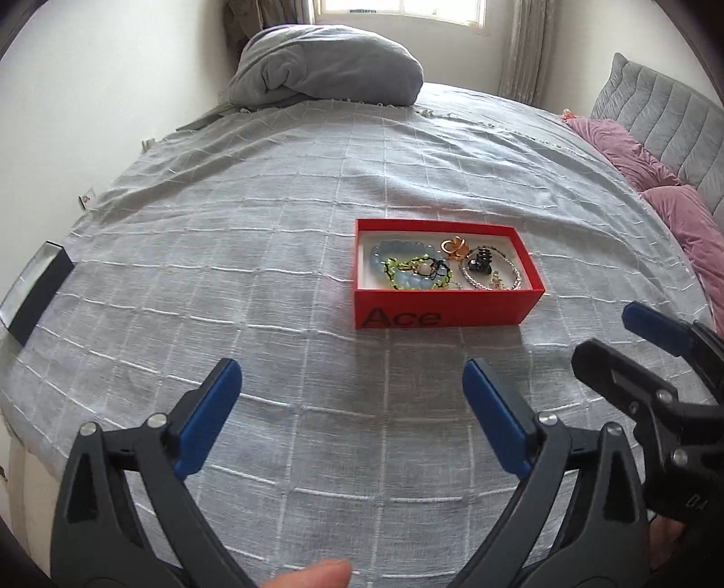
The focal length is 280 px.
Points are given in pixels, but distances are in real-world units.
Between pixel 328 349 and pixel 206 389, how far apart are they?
0.538ft

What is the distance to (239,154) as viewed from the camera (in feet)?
1.566

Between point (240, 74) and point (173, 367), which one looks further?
point (240, 74)

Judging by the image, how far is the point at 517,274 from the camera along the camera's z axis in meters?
0.242

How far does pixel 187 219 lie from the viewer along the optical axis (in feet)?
1.206

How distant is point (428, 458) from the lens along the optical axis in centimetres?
18.1

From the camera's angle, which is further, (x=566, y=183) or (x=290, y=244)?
(x=566, y=183)

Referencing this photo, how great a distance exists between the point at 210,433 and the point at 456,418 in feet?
0.639

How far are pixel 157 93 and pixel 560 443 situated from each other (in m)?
1.881

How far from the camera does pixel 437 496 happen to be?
0.520 ft

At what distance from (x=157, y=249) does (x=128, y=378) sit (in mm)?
195

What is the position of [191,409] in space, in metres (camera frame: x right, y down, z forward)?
(-0.051, 0.040, 0.072)

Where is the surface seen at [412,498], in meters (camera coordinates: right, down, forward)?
(0.047, 0.160, 0.160)

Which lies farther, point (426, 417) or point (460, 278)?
point (460, 278)

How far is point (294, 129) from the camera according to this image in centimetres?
56.6

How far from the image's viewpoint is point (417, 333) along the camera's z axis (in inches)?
9.98

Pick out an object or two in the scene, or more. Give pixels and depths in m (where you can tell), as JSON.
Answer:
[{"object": "light blue bead bracelet", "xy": [398, 251]}, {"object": "red box", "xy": [446, 309], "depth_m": 0.232}, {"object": "green-and-black cord bracelet", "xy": [419, 272]}, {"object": "silver bead chain", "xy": [493, 278]}]

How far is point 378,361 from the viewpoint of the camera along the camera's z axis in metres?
0.238
